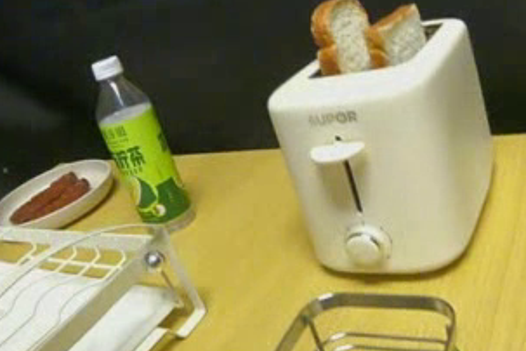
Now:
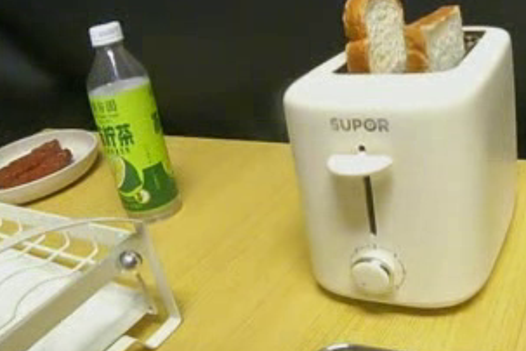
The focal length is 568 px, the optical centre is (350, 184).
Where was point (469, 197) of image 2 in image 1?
[440, 169]
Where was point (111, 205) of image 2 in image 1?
[131, 221]
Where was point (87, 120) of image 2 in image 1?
[100, 149]
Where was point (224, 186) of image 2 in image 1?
[232, 193]
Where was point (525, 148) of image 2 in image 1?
[498, 125]
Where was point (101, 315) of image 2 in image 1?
[133, 313]
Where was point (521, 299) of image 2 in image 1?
[502, 256]
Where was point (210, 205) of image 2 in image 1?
[221, 211]
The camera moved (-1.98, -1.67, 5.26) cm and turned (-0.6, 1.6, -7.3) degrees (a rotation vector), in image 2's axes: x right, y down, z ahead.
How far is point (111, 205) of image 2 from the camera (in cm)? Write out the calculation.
Same point in image 1: (131, 221)
Lens distortion: too large to triangulate
Depth by eye ≈ 56.4 cm
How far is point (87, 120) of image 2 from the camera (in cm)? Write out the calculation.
Same point in image 1: (100, 149)
Lens distortion: too large to triangulate
Depth by eye ≈ 89.4 cm
